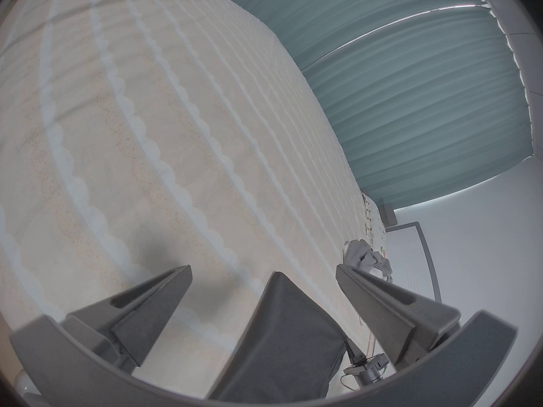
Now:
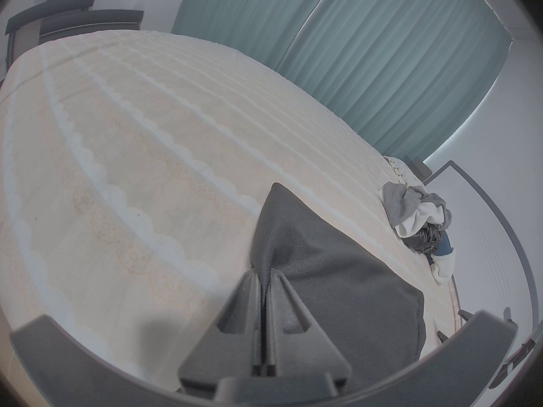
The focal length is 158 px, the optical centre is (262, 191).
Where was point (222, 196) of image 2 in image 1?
[242, 284]
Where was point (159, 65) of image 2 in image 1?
[196, 60]
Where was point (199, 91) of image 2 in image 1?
[234, 126]
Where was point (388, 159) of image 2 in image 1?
[365, 198]
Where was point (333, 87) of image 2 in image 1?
[348, 111]
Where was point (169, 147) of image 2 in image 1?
[205, 233]
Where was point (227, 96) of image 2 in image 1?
[258, 135]
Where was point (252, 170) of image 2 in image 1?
[265, 252]
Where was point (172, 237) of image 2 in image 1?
[212, 323]
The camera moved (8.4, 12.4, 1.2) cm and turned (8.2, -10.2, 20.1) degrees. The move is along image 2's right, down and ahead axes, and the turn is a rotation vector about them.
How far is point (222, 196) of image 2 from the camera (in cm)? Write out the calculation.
Same point in image 1: (242, 284)
Lens distortion: too large to triangulate
Depth by eye ≈ 13.9 cm
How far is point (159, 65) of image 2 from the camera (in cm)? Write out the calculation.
Same point in image 1: (196, 60)
Lens distortion: too large to triangulate
Depth by eye ≈ 24.0 cm
